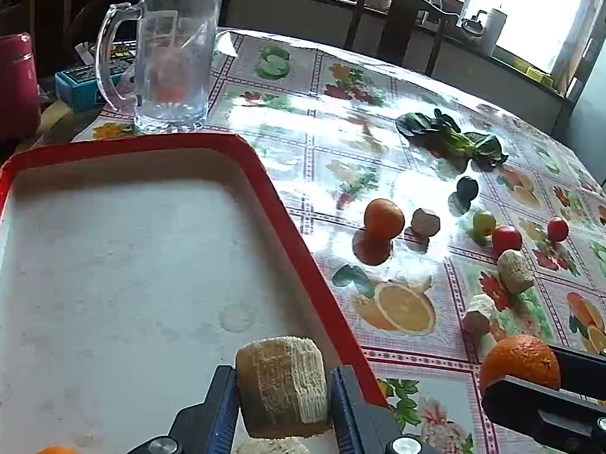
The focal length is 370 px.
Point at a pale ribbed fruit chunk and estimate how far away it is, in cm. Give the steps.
Pixel: (283, 389)
Edge pixels: (276, 338), (288, 436)
Apparent span = √((288 - 276)² + (436 - 338)²) = 99 px
Physical span ≈ 3.1 cm
Depth = focal length · physical span / apparent span = 370 · 3.1 / 99 = 11.6 cm
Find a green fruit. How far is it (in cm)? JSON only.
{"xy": [483, 223], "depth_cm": 32.8}
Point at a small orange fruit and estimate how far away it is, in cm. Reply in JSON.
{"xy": [524, 357], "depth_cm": 11.5}
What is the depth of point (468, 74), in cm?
137.7
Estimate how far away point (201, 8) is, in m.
0.262
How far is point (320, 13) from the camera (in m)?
1.292
